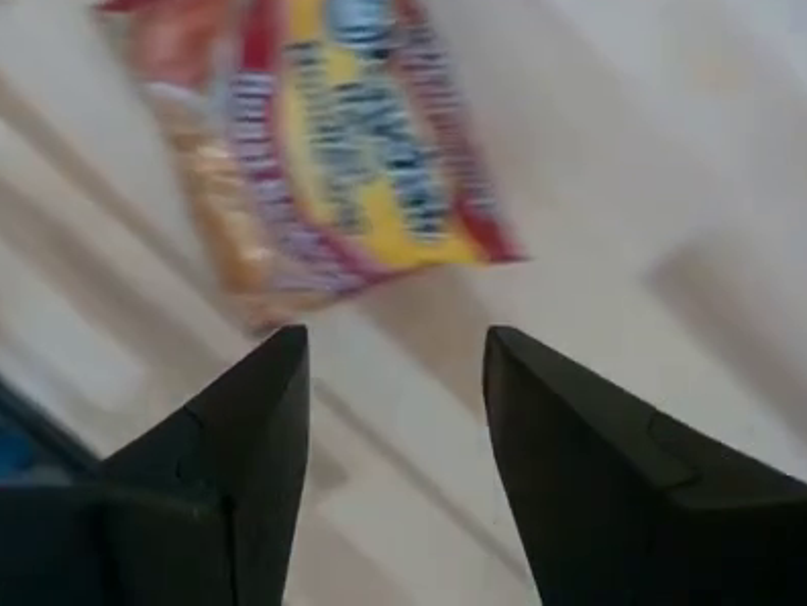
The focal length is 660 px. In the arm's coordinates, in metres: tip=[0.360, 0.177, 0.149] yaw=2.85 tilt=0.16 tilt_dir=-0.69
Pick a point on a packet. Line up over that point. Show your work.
Packet: at (282, 52)
Spot straight below the gripper: (422, 200)
Gap right in the picture ≈ -0.044 m
Gap up in the picture ≈ 0.047 m
Picture right, in the arm's axes = (cos(yaw), sin(yaw)) = (cos(2.85), sin(2.85)) = (-0.958, 0.287)
Picture up, in the arm's axes = (-sin(yaw), cos(yaw)) = (-0.287, -0.958)
Move = gap right × picture right + gap up × picture up = -0.044 × (-0.958, 0.287) + 0.047 × (-0.287, -0.958) = (0.029, -0.058) m
Goal = tip + move = (0.360, 0.177) + (0.029, -0.058) = (0.389, 0.119) m
Length of the move = √(0.029² + (-0.058)²) = 0.065 m
Lined up before moving (within 0.02 m)? 0.065 ≥ 0.02, so no
